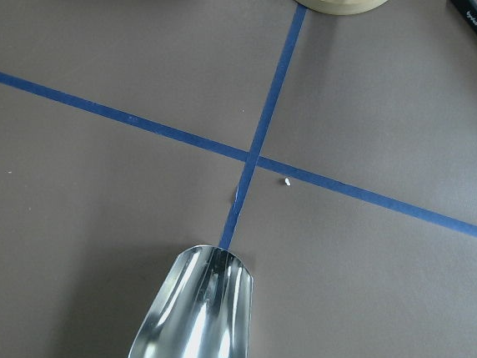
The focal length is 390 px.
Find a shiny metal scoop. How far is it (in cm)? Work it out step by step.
Pixel: (195, 328)
Opposite edges: (150, 308), (250, 314)
Span in the image = √((250 − 150)² + (314 − 308)²) = 100 px
Physical span ≈ 8.8 cm
Depth = focal length × physical span / span in the image = 390 × 8.8 / 100 = 34.3 cm
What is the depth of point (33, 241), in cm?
35.8
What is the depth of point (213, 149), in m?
0.365
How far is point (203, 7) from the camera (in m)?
0.374
